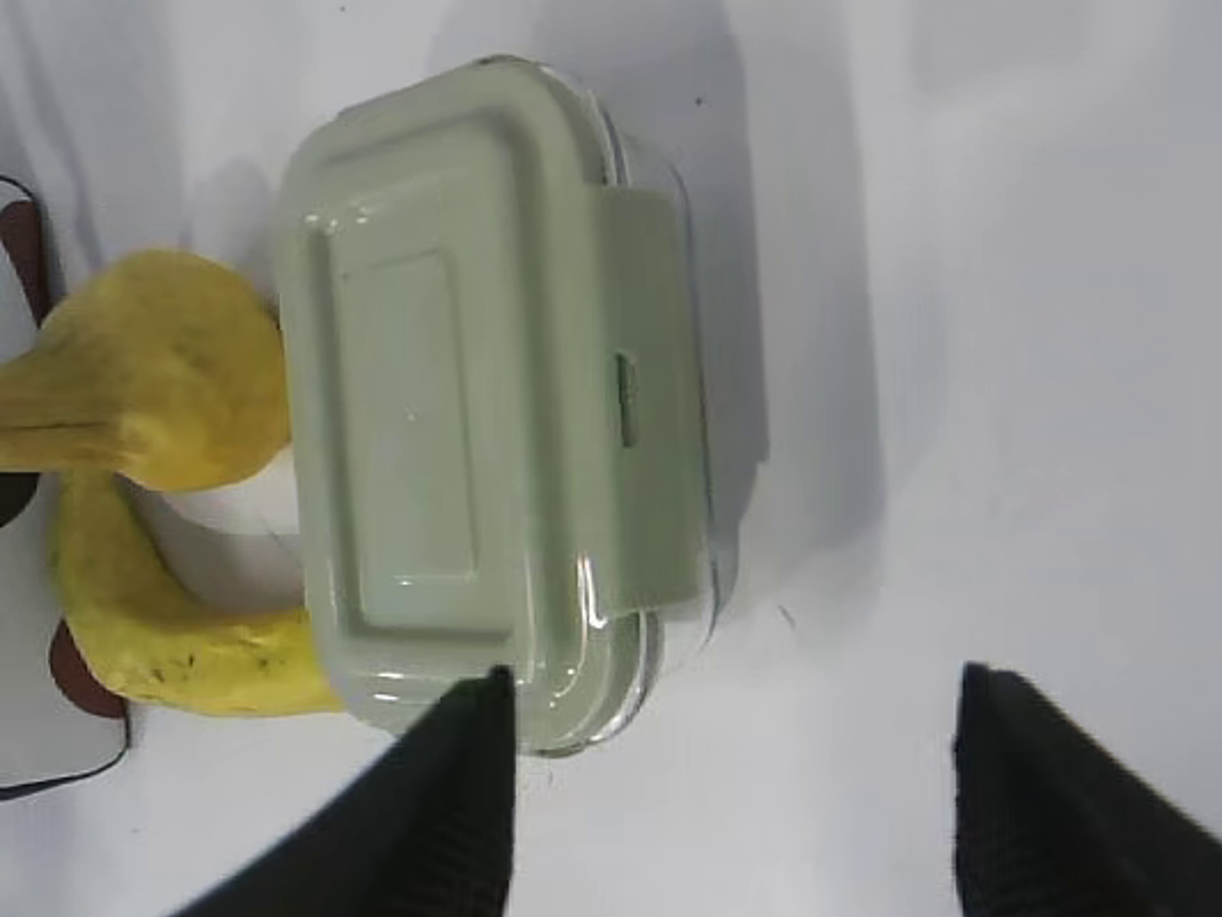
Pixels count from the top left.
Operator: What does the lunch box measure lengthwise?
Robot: Roughly 5.6 in.
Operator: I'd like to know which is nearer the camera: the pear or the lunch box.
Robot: The lunch box is closer.
